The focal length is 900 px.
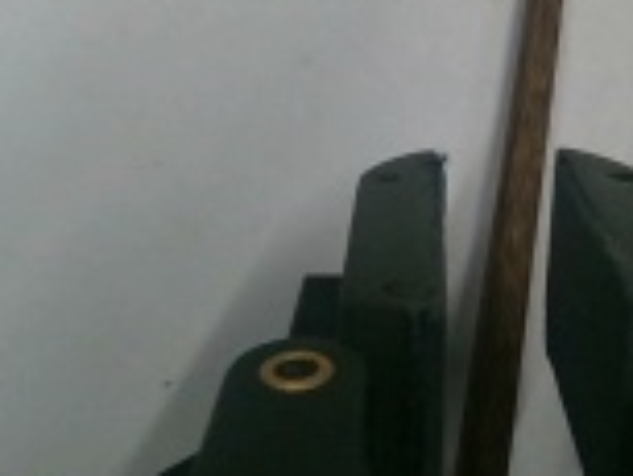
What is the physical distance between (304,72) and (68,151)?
0.036 metres

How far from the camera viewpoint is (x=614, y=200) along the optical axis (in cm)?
8.7

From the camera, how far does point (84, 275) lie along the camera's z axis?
12.7 cm

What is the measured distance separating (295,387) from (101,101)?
0.262 feet

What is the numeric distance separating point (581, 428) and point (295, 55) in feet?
0.250

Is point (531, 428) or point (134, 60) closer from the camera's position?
point (531, 428)

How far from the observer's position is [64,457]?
0.118 meters

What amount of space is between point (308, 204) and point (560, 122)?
0.041m

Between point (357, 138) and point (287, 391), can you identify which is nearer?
point (287, 391)

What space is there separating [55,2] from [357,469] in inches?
4.20

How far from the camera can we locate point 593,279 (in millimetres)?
82

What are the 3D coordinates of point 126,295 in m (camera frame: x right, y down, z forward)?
(-0.025, 0.008, 0.126)

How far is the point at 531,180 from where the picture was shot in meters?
0.130

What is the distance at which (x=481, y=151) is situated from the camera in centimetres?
13.2

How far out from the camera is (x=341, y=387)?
6.9 cm

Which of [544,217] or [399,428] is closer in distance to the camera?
[399,428]

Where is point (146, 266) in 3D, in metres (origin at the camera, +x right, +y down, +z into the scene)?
(-0.023, 0.004, 0.127)

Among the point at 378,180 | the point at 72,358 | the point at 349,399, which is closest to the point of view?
the point at 349,399

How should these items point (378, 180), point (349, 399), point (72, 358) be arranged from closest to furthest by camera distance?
point (349, 399), point (378, 180), point (72, 358)

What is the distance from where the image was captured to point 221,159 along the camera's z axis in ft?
0.435

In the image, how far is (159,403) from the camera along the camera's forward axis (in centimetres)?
12.0

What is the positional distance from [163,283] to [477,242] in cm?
4.3

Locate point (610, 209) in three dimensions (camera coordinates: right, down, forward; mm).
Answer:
(29, -3, 85)
